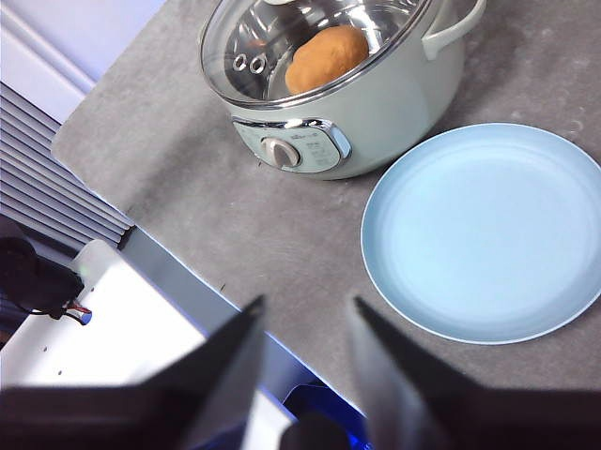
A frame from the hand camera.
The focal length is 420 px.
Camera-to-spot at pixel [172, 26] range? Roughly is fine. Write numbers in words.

seventy-eight centimetres

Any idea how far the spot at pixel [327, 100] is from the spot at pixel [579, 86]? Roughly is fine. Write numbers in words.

twenty-four centimetres

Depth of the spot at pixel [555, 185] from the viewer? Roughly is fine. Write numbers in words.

thirty-six centimetres

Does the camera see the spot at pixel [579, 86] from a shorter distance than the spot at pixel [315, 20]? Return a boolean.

true

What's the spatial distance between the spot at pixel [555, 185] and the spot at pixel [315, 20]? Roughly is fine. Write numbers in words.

thirty-one centimetres

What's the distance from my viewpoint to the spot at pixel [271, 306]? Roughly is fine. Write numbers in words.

forty-three centimetres

